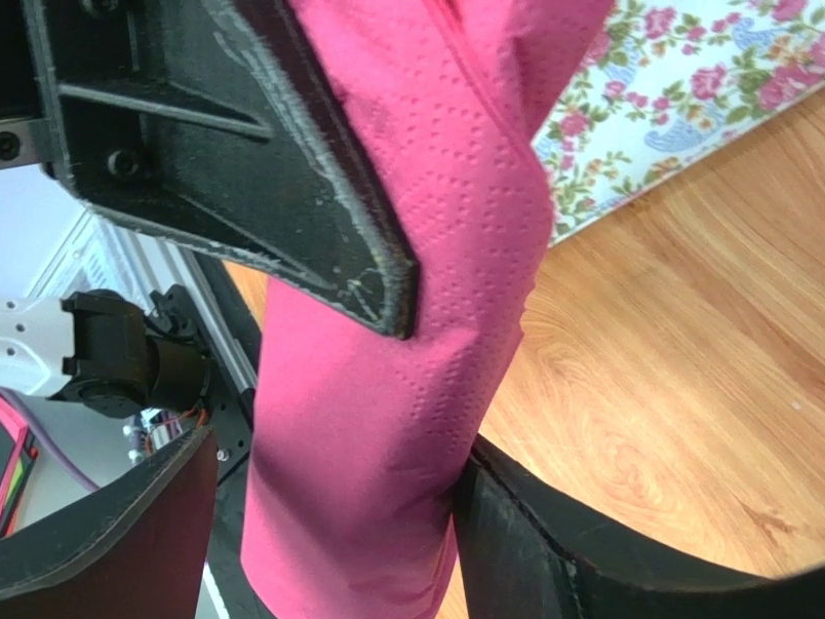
How far forward until the jaws are level with the floral-print cloth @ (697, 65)?
[A] 17 cm [B] 87 cm [C] 30 cm [D] 51 cm
C
To center the gripper on the pink napkin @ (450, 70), go left or right?
[A] right [B] left
A
Looking at this frame, should the TCP go left to align with the floral-print cloth?
[A] No [B] Yes
A
